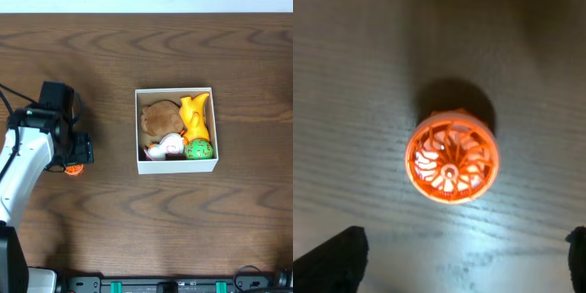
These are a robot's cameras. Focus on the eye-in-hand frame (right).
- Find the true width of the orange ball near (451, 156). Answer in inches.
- 1.9 inches
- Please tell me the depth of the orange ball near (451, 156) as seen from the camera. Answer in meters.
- 0.143 meters
